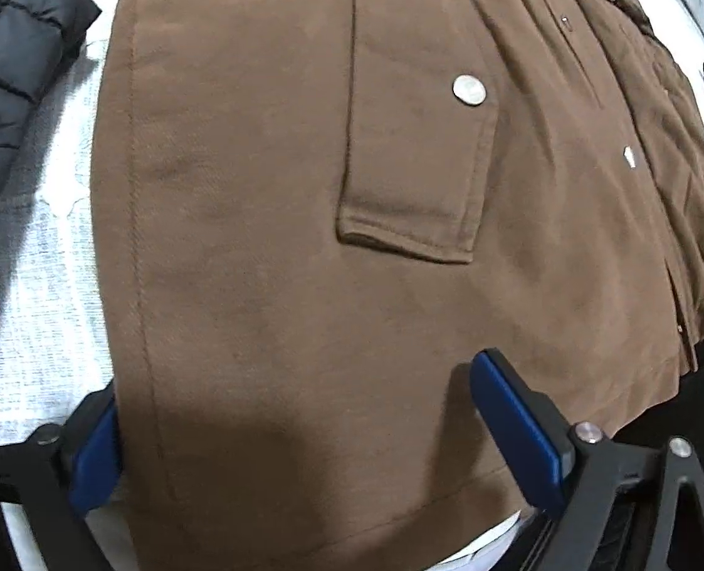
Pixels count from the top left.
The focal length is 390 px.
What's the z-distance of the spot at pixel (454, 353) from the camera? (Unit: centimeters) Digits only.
13.1
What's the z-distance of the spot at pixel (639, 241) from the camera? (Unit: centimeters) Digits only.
18.5
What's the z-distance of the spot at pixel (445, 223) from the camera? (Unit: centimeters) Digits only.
13.4
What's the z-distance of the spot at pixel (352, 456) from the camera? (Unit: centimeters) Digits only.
11.2
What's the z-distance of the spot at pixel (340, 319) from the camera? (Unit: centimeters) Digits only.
11.8
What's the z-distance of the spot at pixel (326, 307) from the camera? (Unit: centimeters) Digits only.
11.6
